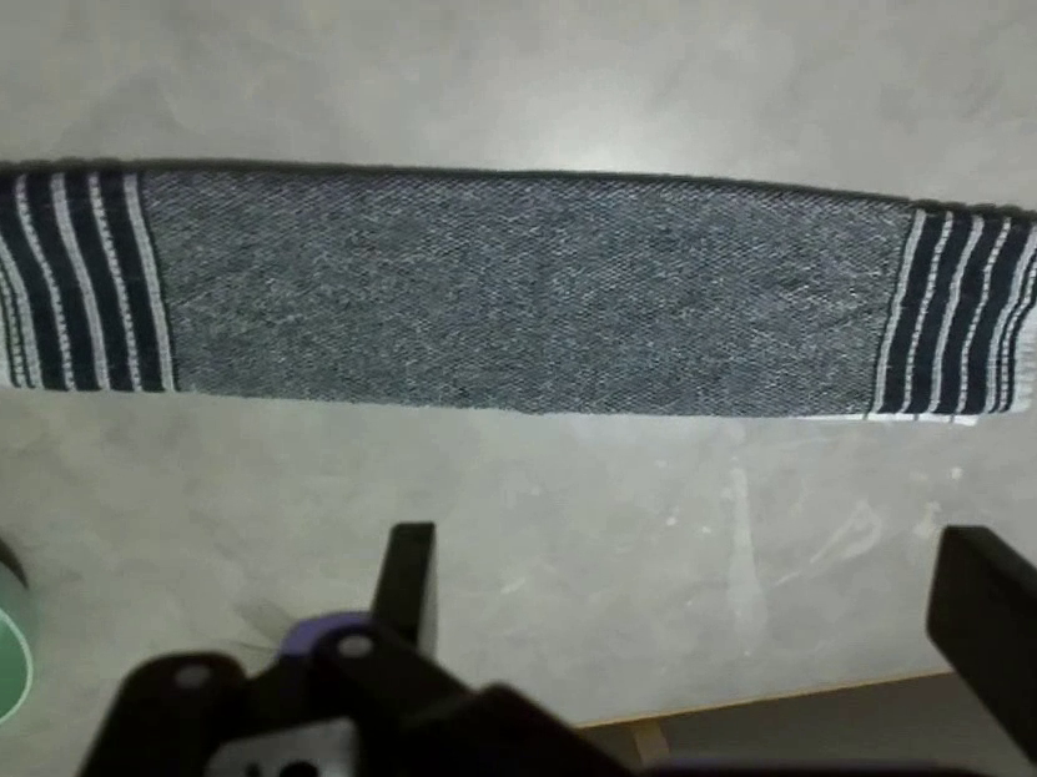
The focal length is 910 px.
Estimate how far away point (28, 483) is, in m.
0.629
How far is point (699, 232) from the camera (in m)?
0.569
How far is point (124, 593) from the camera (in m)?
0.684
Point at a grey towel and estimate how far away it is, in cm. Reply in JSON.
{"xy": [345, 284], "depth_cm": 55.6}
